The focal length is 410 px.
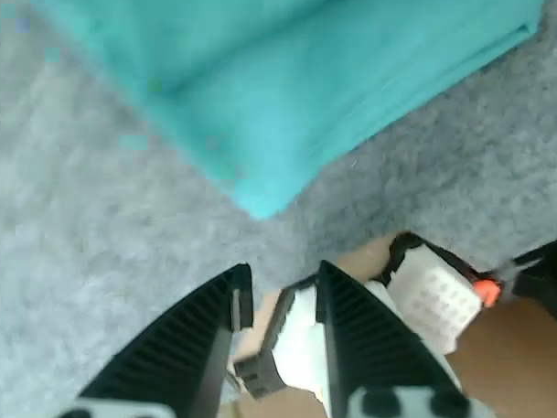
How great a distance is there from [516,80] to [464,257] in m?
0.09

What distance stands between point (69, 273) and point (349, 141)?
11.3 cm

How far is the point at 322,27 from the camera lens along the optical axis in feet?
0.38

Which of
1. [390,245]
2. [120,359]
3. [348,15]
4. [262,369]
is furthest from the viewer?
[262,369]

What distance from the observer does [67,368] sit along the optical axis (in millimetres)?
185

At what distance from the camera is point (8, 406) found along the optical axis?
0.19m

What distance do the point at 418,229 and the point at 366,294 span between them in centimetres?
8.3

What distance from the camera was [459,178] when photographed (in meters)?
0.17

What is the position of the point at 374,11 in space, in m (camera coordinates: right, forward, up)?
(0.027, 0.117, 0.056)

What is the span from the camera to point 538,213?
0.20 meters

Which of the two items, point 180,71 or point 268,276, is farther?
point 268,276

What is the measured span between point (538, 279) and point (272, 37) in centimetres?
20.9

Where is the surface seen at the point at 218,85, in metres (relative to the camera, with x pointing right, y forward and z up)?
(-0.017, 0.116, 0.035)

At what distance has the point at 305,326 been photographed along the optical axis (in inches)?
7.43

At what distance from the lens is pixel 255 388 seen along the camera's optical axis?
23.7cm

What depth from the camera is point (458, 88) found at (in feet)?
0.48

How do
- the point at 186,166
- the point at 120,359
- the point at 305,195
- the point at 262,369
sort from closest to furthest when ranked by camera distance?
the point at 120,359
the point at 186,166
the point at 305,195
the point at 262,369

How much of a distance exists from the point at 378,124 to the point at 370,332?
75 mm

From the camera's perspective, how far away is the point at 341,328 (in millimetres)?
101

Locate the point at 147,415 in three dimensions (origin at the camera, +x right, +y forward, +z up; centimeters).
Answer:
(-2.3, 7.1, -3.6)

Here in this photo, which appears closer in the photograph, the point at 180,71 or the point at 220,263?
the point at 180,71

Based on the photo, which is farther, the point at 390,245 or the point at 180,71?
the point at 390,245

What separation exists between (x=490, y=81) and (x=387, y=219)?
0.07 metres
